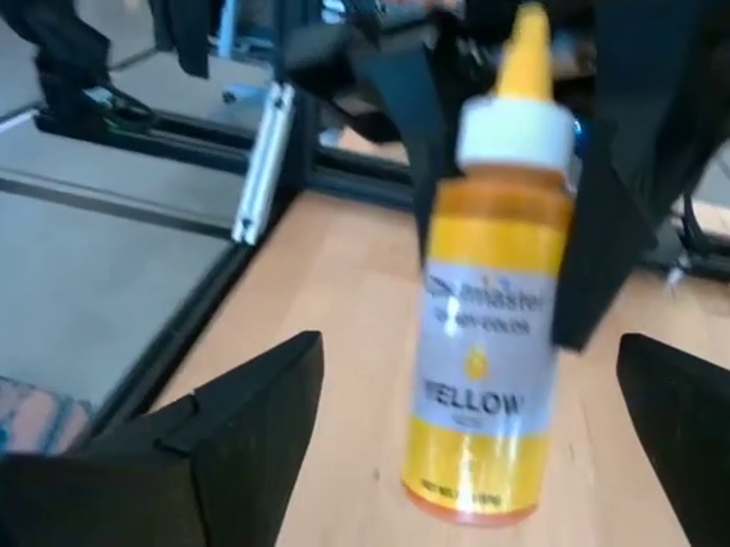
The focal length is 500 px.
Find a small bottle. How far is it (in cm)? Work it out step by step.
Pixel: (488, 310)
Endpoints: (427, 254), (560, 268)
Size in pixels = √((560 - 427)² + (268 - 254)²) = 134 px
Real size ≈ 3.1 cm
Distance = focal length × real size / size in pixels = 500 × 3.1 / 134 = 11.6 cm
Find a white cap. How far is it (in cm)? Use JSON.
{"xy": [516, 134], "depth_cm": 11.0}
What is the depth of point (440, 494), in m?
0.112
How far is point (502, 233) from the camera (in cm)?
10.7
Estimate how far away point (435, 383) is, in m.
0.113
